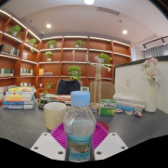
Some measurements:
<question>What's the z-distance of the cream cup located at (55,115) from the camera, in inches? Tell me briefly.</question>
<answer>The cream cup located at (55,115) sits 9.3 in from the camera.</answer>
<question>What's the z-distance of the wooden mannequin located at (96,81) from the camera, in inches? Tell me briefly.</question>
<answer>The wooden mannequin located at (96,81) sits 19.4 in from the camera.</answer>
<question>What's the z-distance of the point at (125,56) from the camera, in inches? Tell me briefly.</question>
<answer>The point at (125,56) sits 94.9 in from the camera.</answer>
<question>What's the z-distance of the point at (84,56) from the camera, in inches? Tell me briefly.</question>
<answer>The point at (84,56) sits 95.0 in from the camera.</answer>
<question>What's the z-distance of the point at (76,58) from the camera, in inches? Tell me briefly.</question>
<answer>The point at (76,58) sits 94.5 in from the camera.</answer>
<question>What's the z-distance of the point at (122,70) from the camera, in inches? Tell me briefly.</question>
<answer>The point at (122,70) sits 43.9 in from the camera.</answer>
